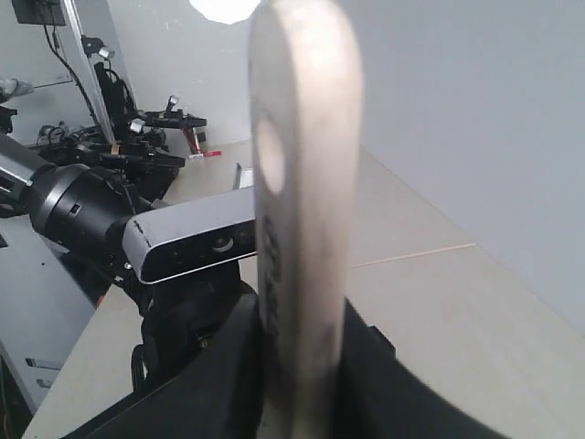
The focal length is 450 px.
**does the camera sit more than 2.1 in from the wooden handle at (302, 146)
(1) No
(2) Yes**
2

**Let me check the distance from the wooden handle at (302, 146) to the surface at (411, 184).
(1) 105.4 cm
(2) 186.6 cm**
1

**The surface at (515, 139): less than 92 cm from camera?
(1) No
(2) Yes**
2

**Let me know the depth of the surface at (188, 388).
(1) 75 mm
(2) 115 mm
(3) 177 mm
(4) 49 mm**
1

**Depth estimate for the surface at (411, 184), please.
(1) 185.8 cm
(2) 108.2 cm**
2

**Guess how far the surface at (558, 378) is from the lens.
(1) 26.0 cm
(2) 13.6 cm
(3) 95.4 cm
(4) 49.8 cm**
4

